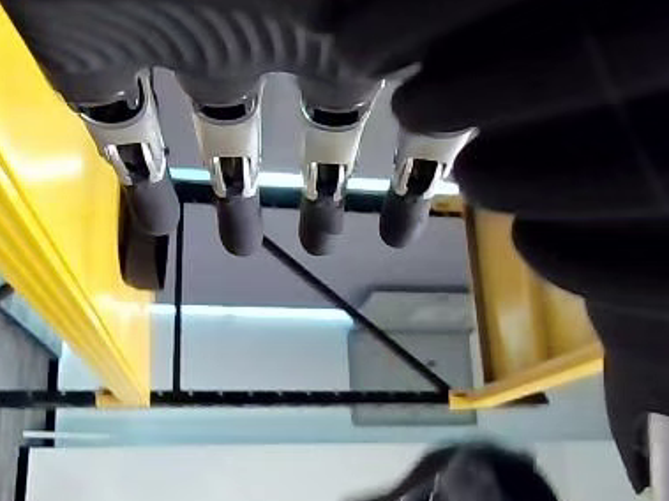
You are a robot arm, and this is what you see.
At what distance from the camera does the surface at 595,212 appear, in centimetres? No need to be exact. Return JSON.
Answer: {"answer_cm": 7}
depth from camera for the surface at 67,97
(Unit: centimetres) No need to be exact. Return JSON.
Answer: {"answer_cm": 10}
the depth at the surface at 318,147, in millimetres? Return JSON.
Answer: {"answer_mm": 175}
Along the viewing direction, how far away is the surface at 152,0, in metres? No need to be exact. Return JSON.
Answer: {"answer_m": 0.08}
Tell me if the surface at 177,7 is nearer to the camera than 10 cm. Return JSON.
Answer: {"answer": true}
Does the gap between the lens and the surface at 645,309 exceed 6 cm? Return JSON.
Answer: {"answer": true}
